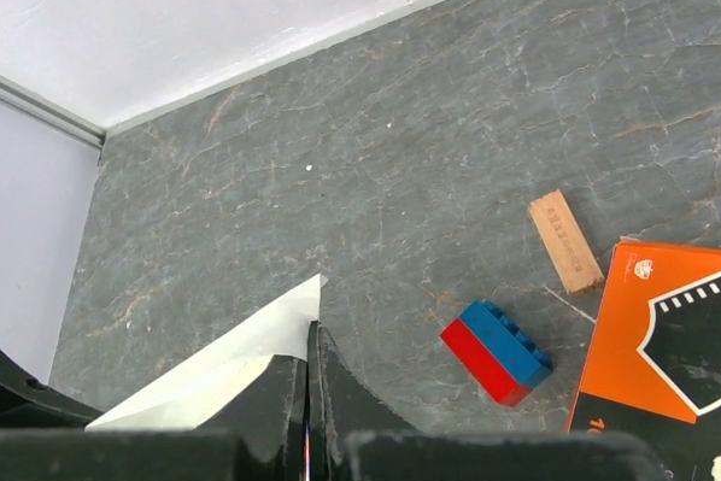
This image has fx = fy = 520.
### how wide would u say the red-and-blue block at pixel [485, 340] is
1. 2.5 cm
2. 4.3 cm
2

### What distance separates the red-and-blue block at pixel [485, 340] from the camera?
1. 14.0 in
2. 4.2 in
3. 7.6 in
1

